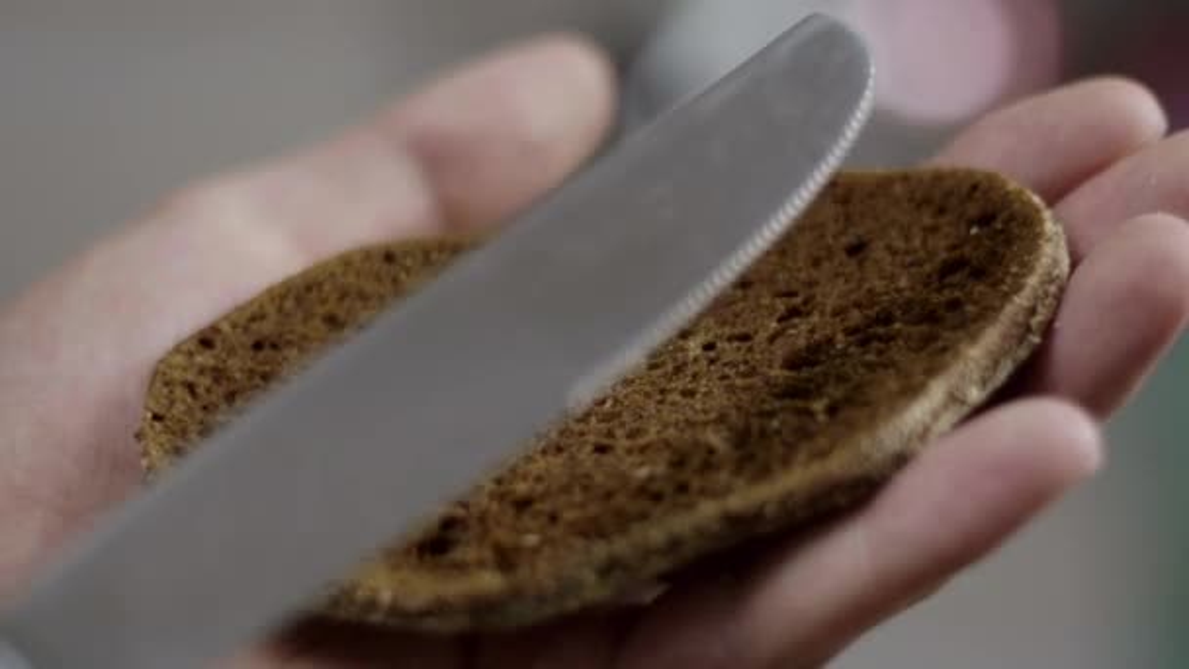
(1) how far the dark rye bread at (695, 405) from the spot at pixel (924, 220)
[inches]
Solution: 1.8 in
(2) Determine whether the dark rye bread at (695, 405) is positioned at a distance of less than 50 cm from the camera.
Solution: yes
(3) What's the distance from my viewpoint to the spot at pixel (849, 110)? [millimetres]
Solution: 264 mm
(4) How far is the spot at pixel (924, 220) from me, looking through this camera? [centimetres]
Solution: 28.8 cm
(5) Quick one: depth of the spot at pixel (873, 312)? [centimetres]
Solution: 27.2 cm
